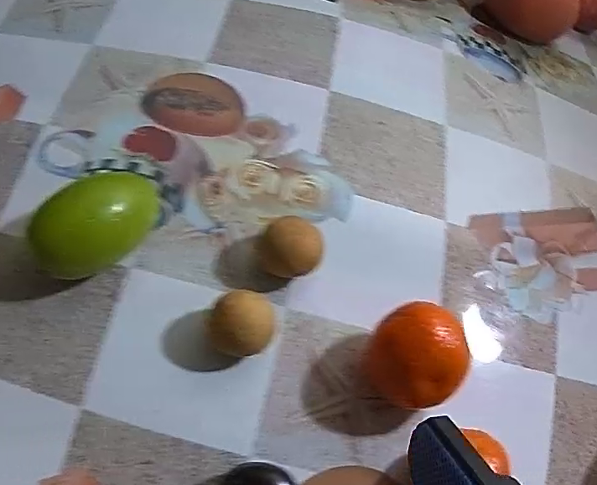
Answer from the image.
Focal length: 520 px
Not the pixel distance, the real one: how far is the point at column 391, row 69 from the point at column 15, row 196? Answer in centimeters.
Around 21.2 cm

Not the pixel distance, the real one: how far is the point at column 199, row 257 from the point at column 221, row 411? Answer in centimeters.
Around 6.5 cm

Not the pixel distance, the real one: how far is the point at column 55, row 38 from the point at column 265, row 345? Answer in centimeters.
Around 21.2 cm

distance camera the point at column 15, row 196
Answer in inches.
Around 8.2 in

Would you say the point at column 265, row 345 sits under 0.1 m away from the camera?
No

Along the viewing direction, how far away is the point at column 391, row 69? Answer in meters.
Around 0.282 m

